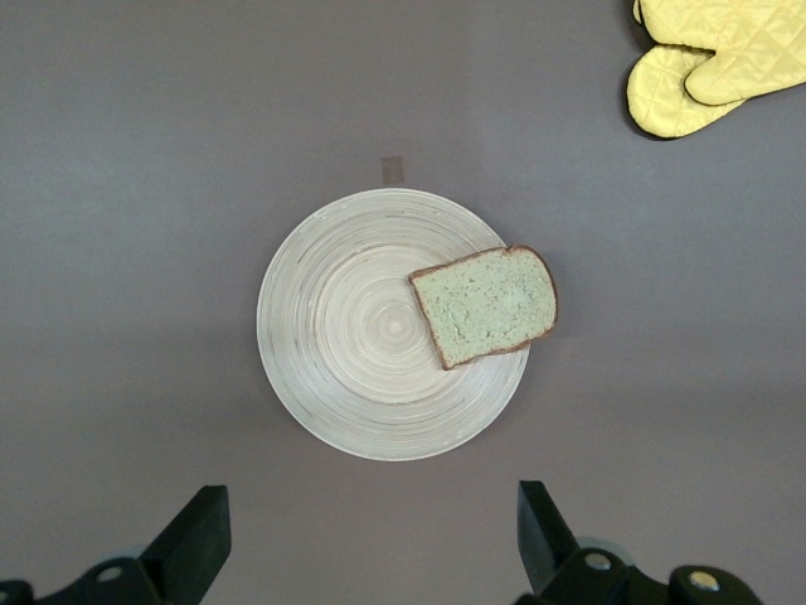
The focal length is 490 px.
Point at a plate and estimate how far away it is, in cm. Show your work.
Pixel: (348, 356)
Edge pixels: (357, 194), (419, 458)
Size in pixels = sqrt((419 - 357)**2 + (458 - 194)**2) = 271 px
True size ~ 30.0 cm
Depth = focal length * true size / size in pixels = 490 * 30.0 / 271 = 54.2 cm
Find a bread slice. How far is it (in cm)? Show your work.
Pixel: (488, 301)
Edge pixels: (427, 321), (553, 284)
Size in pixels = sqrt((553 - 427)**2 + (321 - 284)**2) = 131 px
True size ~ 13.9 cm
Depth = focal length * true size / size in pixels = 490 * 13.9 / 131 = 52.0 cm
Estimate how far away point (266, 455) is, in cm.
59.4
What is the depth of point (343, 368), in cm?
56.6
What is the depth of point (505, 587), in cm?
60.8
